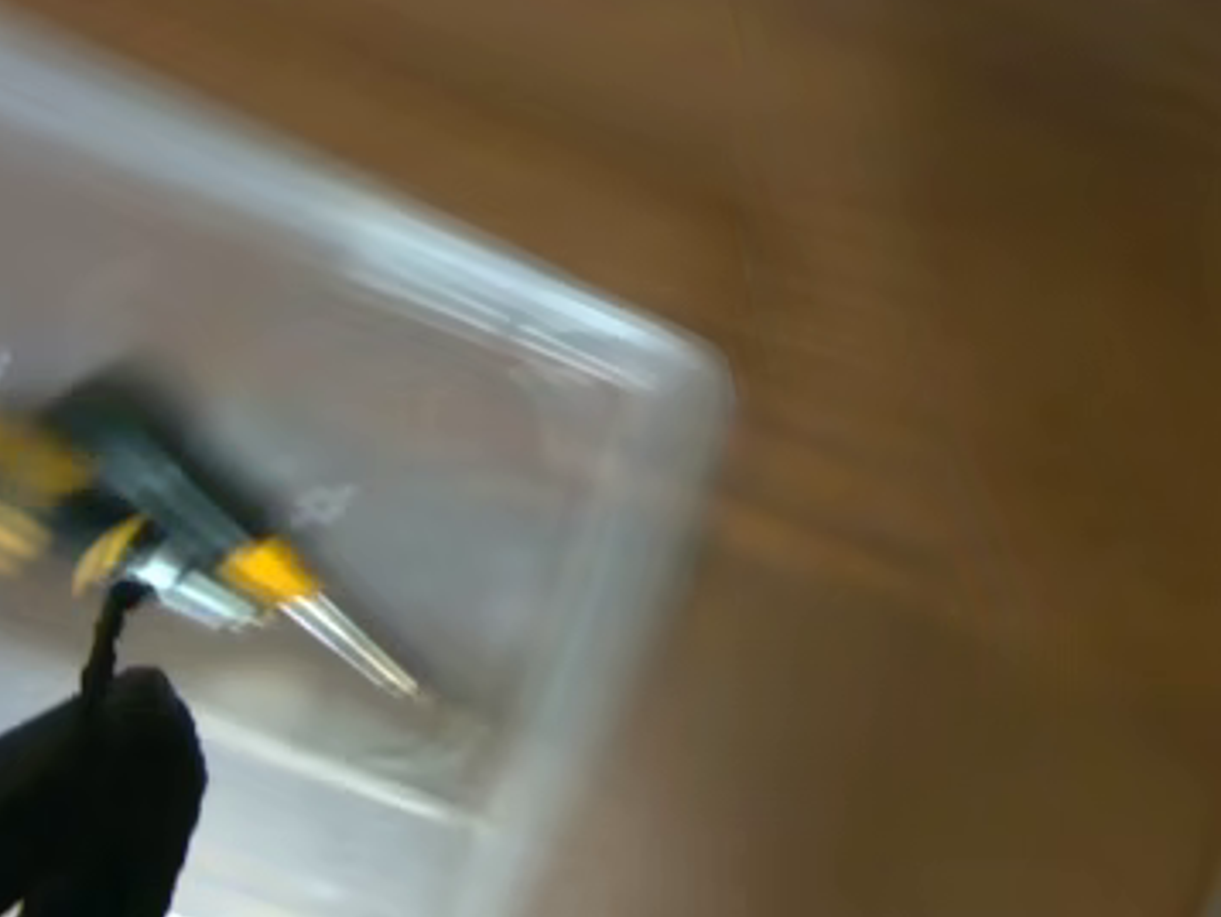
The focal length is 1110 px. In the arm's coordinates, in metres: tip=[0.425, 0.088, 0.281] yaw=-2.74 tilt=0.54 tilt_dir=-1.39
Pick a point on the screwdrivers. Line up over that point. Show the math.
Screwdrivers: at (117, 511)
Where the gripper would land: (612, 537)
Offset right in the picture ≈ -0.162 m
Offset up in the picture ≈ 0.009 m
Picture right, in the arm's axes = (cos(yaw), sin(yaw)) = (cos(-2.74), sin(-2.74)) = (-0.920, -0.391)
Picture up, in the arm's axes = (-sin(yaw), cos(yaw)) = (0.391, -0.920)
Move = offset right * picture right + offset up * picture up = -0.162 * (-0.920, -0.391) + 0.009 * (0.391, -0.920) = (0.153, 0.055) m
Goal = tip + move = (0.425, 0.088) + (0.153, 0.055) = (0.578, 0.143) m
Length of the move = sqrt(0.153^2 + 0.055^2) = 0.163 m
Lined up already (within 0.02 m)? 0.163 >= 0.02, so no
